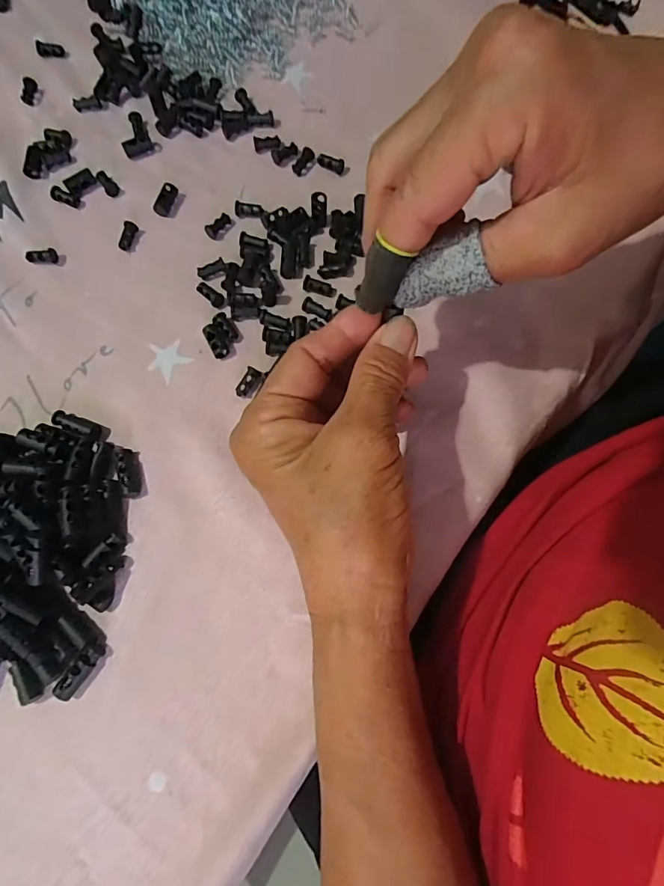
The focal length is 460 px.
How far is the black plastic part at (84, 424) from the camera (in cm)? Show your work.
Edge pixels: (52, 416), (108, 438)
True size ~ 3.2 cm
Size in the image = sqrt((108 - 52)**2 + (438 - 416)**2) = 60 px
Distance from the camera = focal length * true size / size in the image = 460 * 3.2 / 60 = 24.5 cm
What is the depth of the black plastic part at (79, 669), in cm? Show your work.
Edge pixels: (105, 644), (60, 700)
True size ~ 3.3 cm
Size in the image = sqrt((105 - 60)**2 + (700 - 644)**2) = 72 px
Distance from the camera = focal length * true size / size in the image = 460 * 3.3 / 72 = 21.1 cm
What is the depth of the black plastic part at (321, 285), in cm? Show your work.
Edge pixels: (302, 282), (336, 294)
True size ~ 2.0 cm
Size in the image = sqrt((336 - 302)**2 + (294 - 282)**2) = 36 px
Distance from the camera = focal length * true size / size in the image = 460 * 2.0 / 36 = 25.6 cm
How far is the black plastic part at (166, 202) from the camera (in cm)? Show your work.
Edge pixels: (173, 184), (159, 216)
True size ~ 2.1 cm
Size in the image = sqrt((173 - 159)**2 + (216 - 184)**2) = 35 px
Distance from the camera = focal length * true size / size in the image = 460 * 2.1 / 35 = 27.6 cm
